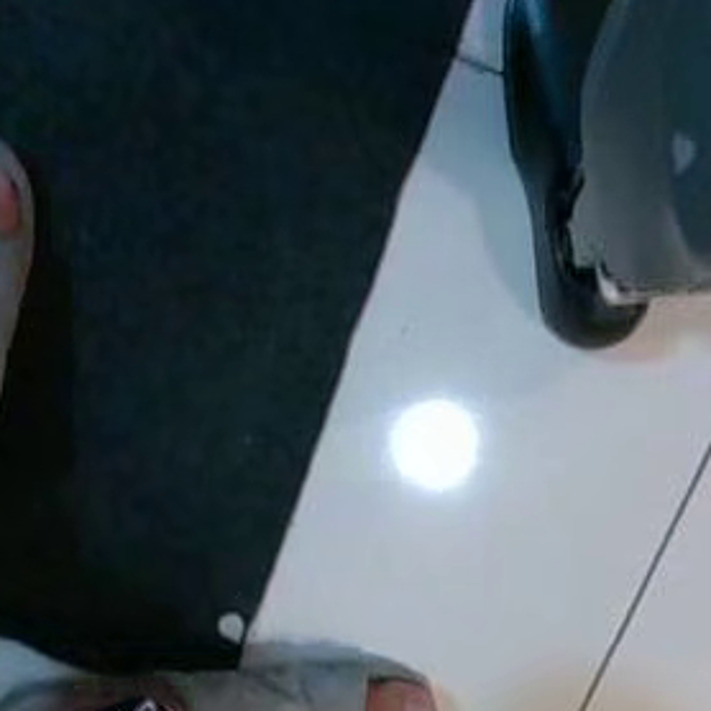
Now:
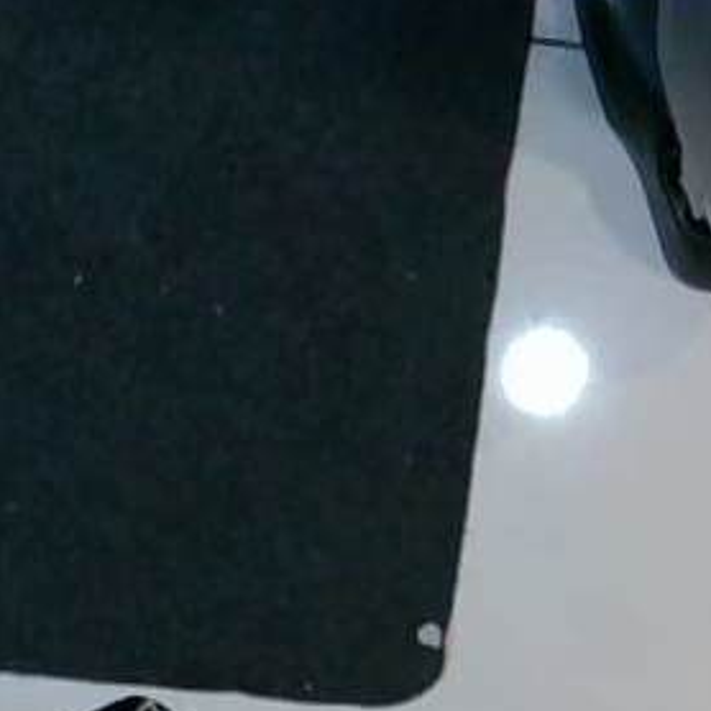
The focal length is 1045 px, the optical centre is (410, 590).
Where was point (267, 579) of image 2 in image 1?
[73, 529]
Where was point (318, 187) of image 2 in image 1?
[213, 138]
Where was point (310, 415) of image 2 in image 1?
[155, 368]
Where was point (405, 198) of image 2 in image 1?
[299, 173]
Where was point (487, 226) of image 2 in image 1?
[374, 223]
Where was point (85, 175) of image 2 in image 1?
out of view
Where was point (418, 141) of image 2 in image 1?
[323, 120]
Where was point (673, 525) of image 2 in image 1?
[498, 569]
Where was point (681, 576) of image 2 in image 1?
[495, 622]
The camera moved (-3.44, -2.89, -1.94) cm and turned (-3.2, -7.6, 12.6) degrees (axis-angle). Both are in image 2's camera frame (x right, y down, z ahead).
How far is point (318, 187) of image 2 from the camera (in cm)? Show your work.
In image 1: (213, 138)
Lens distortion: small
With the camera's turn undone = (213, 138) rotated by (3.2, 7.6, -12.6) degrees = (250, 118)
Parallax in y = 118 - 187 = -69 px
Pixels from centre = 118 - 590 = -472 px
Depth = (focal length * move down - pixels from centre * move ahead) / parallax = (1045 * (-2.89) - (-472) * (-1.94)) / (-69) = (-3020.05 - 915.68) / (-69) = -3935.73 / (-69) = 57.0 cm
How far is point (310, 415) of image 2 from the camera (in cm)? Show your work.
In image 1: (155, 368)
Lens distortion: small
With the camera's turn undone = (155, 368) rotated by (3.2, 7.6, -12.6) degrees = (247, 359)
Parallax in x = 247 - 310 = -63 px
Pixels from centre = 247 - 410 = -163 px
Depth = (focal length * move right - pixels from centre * move ahead) / parallax = (1045 * (-3.44) - (-163) * (-1.94)) / (-63) = (-3594.8 - 316.22) / (-63) = -3911.02 / (-63) = 62.1 cm
